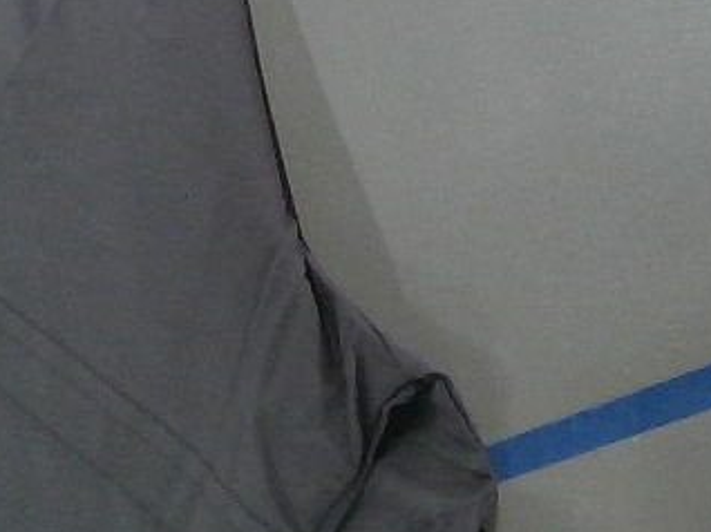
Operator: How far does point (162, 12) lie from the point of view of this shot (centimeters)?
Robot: 32.8cm
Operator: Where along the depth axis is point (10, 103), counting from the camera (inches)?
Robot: 13.8in
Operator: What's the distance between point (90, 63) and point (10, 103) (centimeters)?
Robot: 3.3cm
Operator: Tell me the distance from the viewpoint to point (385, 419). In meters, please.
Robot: 0.278m
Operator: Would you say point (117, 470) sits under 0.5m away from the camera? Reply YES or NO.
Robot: YES
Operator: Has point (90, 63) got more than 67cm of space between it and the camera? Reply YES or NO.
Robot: NO
